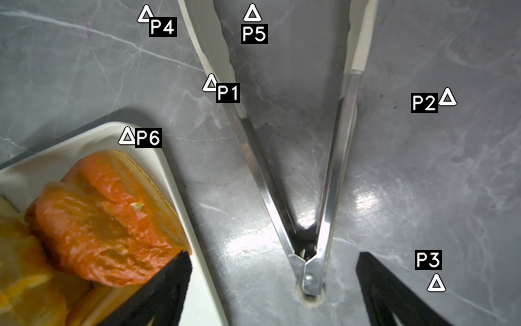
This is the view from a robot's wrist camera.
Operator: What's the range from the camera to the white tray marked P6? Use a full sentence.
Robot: Looking through the camera, the white tray marked P6 is about 147 millimetres away.
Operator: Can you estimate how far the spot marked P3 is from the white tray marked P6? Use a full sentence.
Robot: Measured in 3D, the distance from the white tray marked P6 to the spot marked P3 is 254 millimetres.
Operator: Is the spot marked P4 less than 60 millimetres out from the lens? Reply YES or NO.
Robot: NO.
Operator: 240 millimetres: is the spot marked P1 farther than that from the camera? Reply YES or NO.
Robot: NO.
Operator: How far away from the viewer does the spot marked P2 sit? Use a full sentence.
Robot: From where the picture was taken, the spot marked P2 is about 108 millimetres away.
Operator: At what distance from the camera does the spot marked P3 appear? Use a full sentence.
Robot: Seen from the camera, the spot marked P3 lies at a depth of 129 millimetres.
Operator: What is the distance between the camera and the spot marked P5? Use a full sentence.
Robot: The depth of the spot marked P5 is 120 millimetres.
